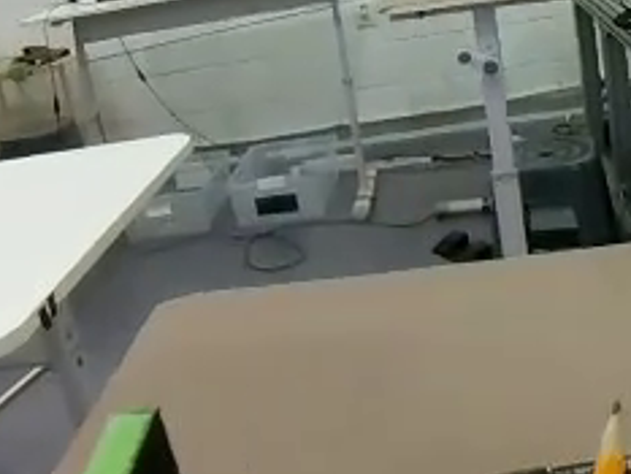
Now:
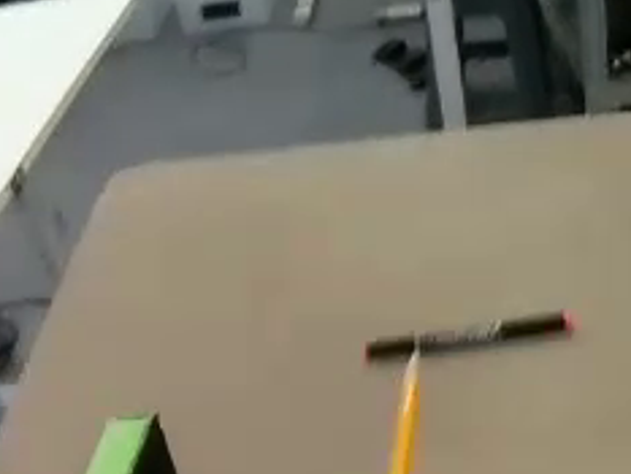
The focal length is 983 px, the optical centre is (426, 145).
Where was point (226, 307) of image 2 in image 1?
[296, 439]
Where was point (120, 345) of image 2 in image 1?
out of view
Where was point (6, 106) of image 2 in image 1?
[44, 237]
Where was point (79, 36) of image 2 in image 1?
[129, 175]
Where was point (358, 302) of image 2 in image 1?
[464, 431]
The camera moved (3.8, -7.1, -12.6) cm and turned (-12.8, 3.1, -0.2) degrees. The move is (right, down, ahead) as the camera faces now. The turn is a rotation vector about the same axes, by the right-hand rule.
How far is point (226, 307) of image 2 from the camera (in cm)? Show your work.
In image 1: (296, 439)
Lens distortion: too large to triangulate
Depth by eye ≈ 67.5 cm
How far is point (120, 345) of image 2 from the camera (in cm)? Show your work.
In image 1: out of view, so can't triangulate
Depth by eye ≈ 64.6 cm
